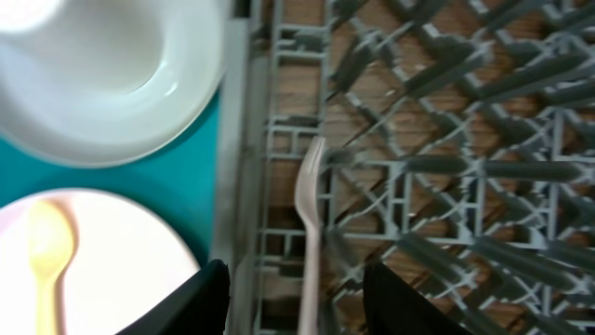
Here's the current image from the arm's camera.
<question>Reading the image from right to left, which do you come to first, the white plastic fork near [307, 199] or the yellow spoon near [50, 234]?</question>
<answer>The white plastic fork</answer>
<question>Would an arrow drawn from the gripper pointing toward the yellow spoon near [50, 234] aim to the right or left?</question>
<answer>Left</answer>
